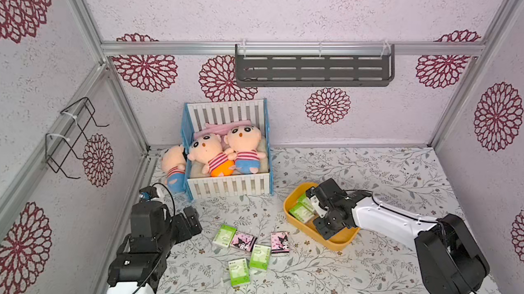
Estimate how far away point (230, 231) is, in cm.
96.3
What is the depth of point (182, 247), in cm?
96.4
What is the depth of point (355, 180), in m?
1.140
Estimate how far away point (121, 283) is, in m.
0.505
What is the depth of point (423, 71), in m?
1.050
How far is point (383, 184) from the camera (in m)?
1.126
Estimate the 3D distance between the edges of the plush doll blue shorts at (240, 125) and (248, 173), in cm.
16.7
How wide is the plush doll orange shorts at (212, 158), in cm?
11.0
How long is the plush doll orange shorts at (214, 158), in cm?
17.0
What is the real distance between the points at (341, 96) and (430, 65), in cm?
30.7
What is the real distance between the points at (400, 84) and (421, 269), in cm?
76.1
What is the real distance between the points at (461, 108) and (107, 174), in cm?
126.6
